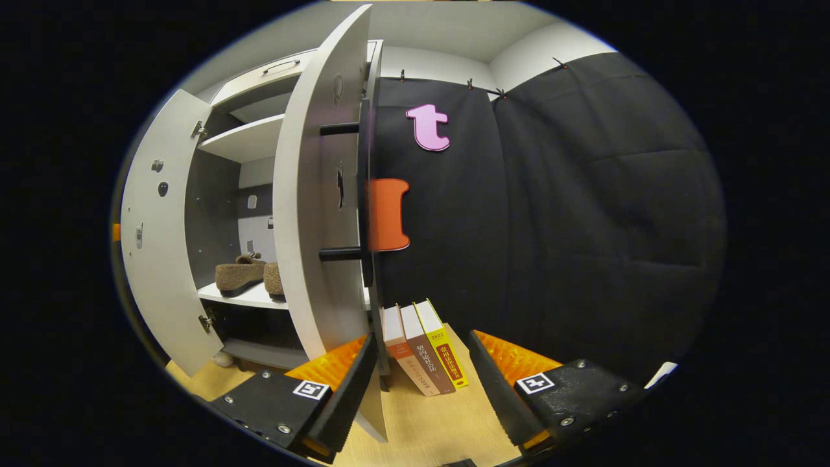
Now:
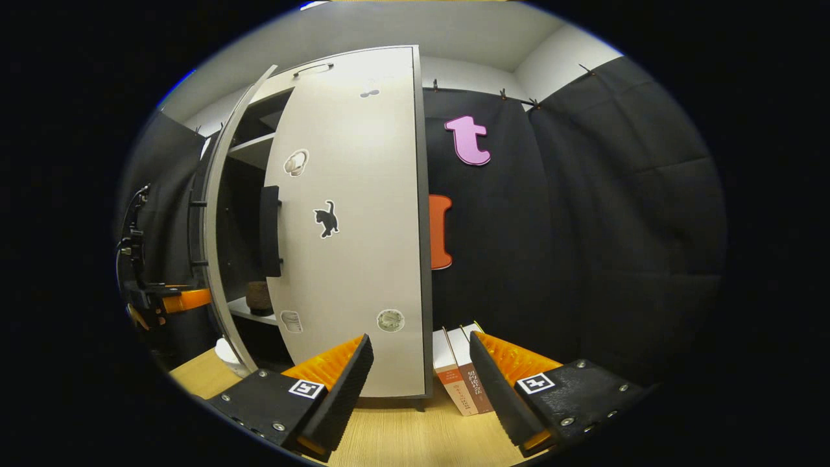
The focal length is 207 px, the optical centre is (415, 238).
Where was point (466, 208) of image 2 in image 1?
[424, 192]
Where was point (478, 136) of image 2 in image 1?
[439, 123]
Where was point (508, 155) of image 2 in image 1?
[467, 142]
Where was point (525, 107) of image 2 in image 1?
[491, 97]
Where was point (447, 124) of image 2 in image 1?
[409, 112]
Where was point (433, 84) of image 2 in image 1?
[400, 74]
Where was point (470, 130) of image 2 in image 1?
[431, 118]
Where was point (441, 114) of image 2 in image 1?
[403, 103]
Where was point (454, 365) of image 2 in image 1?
[402, 338]
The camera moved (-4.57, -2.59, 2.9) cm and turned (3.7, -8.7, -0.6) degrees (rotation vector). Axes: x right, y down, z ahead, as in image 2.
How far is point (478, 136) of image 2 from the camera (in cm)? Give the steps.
Same point in image 1: (439, 123)
Lens distortion: too large to triangulate
Depth ≈ 85.2 cm
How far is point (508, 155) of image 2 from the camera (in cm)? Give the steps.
Same point in image 1: (467, 142)
Lens distortion: too large to triangulate
Depth ≈ 84.2 cm
